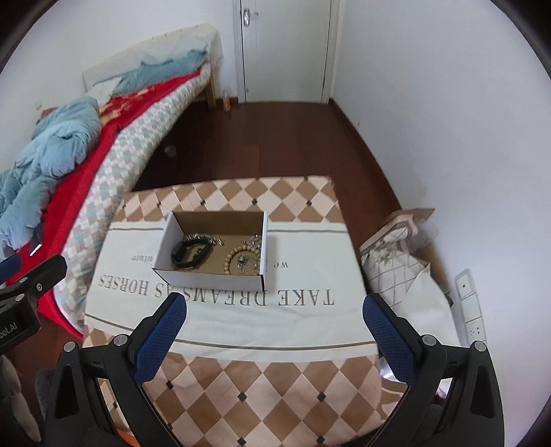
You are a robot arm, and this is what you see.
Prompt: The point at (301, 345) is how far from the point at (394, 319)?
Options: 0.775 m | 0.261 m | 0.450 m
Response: 0.261 m

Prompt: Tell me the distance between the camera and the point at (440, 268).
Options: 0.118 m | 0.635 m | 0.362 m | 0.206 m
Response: 0.635 m

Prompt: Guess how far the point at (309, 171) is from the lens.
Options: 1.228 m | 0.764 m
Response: 1.228 m

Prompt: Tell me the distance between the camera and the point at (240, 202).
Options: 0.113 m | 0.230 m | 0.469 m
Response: 0.469 m

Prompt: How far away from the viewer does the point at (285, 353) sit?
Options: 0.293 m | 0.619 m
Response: 0.293 m

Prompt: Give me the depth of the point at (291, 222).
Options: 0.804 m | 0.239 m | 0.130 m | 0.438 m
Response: 0.438 m

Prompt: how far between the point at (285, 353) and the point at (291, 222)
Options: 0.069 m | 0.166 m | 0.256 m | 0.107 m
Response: 0.256 m

